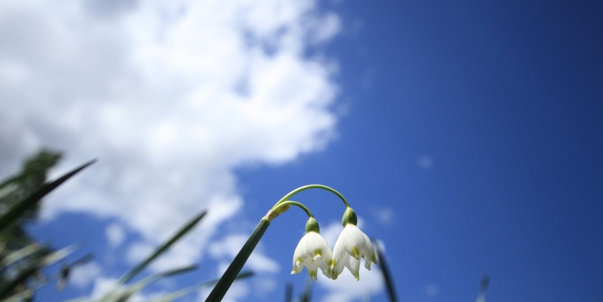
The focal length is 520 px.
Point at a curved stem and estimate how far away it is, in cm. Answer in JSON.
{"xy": [310, 187], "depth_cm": 19.7}
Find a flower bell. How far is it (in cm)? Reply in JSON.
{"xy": [351, 248], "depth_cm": 20.4}
